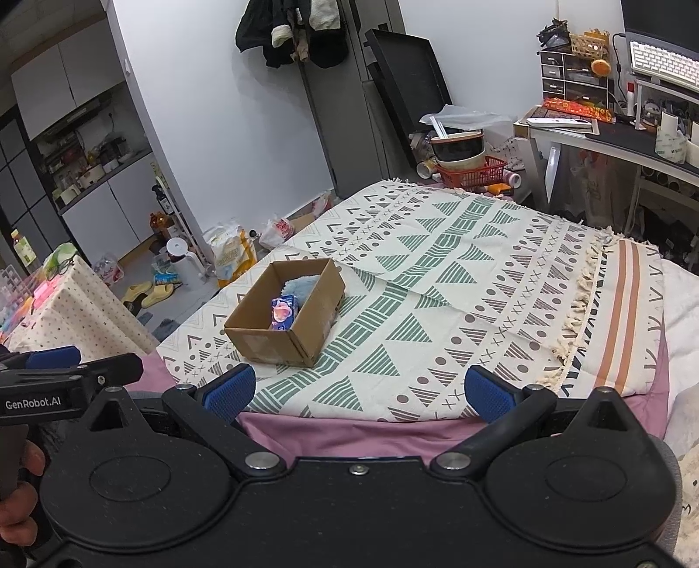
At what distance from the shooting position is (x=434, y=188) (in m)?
0.942

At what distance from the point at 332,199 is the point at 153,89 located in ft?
4.158

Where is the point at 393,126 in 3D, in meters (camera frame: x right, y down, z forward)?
(0.123, -0.570, 1.046)

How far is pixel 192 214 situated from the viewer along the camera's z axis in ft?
4.936

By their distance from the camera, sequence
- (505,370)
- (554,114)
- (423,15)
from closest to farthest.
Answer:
(505,370) < (554,114) < (423,15)

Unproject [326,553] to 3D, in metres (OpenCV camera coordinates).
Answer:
(-0.005, 0.038, 0.035)

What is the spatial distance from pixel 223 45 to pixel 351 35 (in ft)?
2.170

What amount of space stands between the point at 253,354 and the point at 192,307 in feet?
3.968

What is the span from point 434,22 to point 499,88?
38.4 centimetres

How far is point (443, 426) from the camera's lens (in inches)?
16.03

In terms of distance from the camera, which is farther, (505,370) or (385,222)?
(385,222)

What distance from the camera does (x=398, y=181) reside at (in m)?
1.055

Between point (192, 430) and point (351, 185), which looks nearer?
point (192, 430)

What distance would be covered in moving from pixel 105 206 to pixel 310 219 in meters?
1.768

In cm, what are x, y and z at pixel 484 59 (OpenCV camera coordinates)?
(47.2, -85.7, 93.1)

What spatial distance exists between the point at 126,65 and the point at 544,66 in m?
1.745

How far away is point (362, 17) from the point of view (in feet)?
3.669

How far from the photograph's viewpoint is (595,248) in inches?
22.65

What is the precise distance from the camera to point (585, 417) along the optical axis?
0.205 ft

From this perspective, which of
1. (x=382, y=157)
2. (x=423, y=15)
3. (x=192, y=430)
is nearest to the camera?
(x=192, y=430)

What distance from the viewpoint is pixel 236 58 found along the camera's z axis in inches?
51.24

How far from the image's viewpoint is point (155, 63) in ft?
3.394

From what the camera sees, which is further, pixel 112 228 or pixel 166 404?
pixel 112 228
